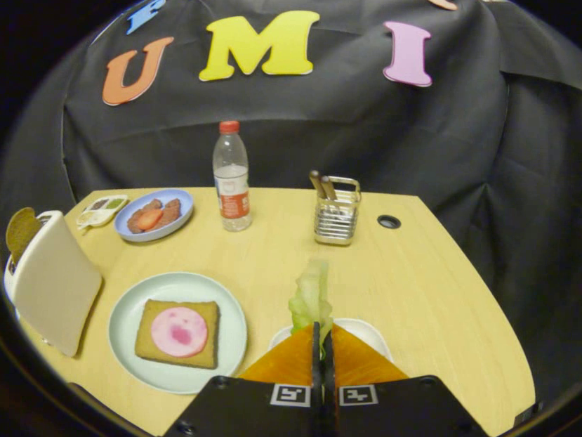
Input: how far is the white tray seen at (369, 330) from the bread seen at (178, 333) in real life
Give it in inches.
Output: 9.4 inches
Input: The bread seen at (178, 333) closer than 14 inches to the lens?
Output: yep
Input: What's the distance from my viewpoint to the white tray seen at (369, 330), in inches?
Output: 9.4 inches
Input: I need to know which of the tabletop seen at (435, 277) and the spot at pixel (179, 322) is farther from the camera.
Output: the tabletop seen at (435, 277)
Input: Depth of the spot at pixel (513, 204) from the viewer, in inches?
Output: 19.3 inches
